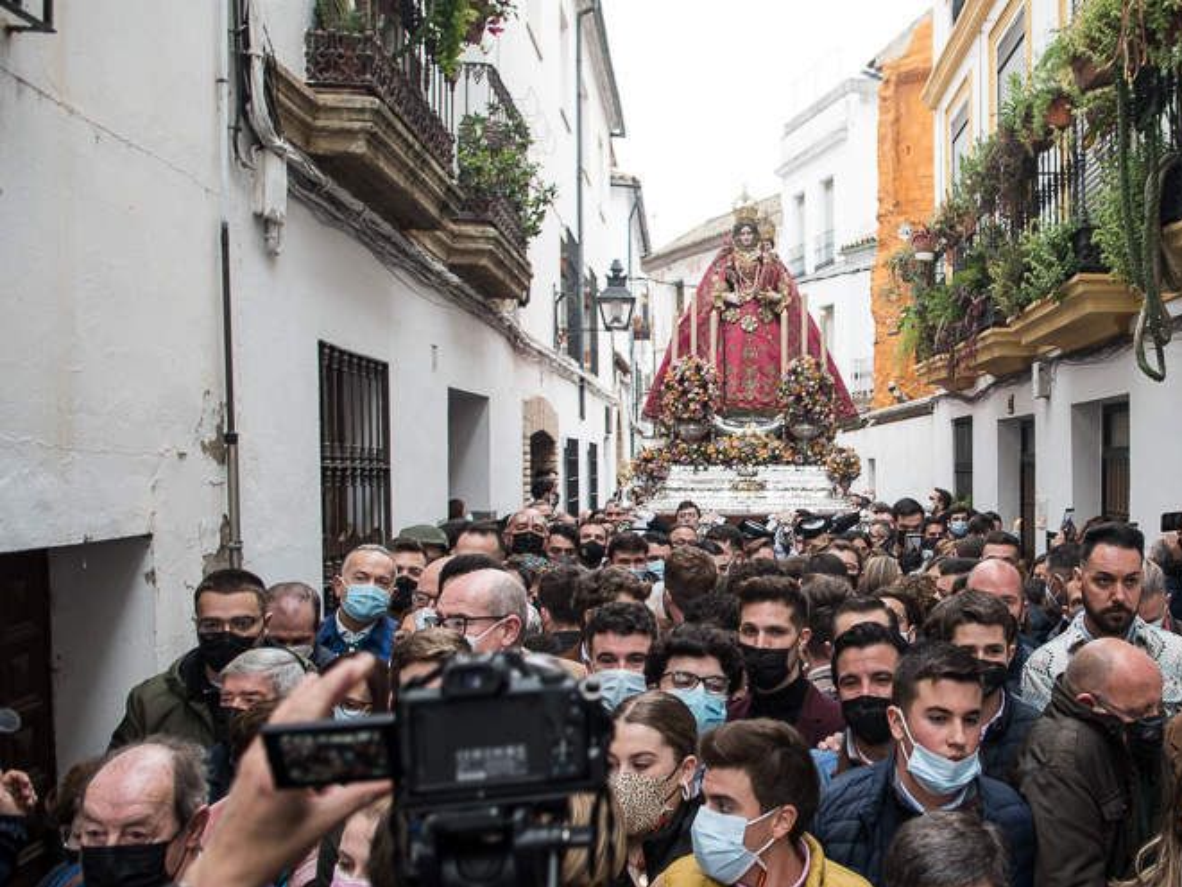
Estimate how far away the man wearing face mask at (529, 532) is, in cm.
958.6
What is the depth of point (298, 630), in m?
5.246
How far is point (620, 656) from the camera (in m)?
4.781
